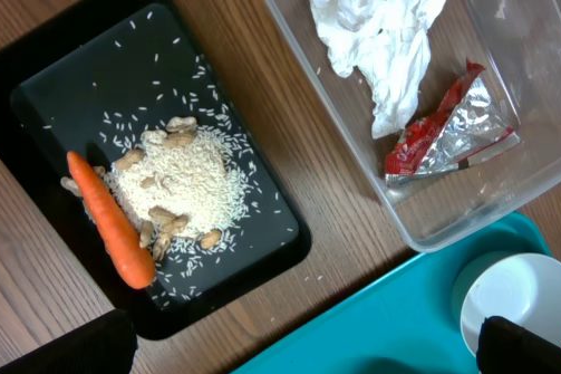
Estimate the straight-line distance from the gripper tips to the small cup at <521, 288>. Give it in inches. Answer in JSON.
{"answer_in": 14}

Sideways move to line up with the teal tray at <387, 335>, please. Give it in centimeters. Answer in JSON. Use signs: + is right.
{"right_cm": 9}

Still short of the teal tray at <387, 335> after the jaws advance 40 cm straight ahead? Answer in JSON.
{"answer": false}

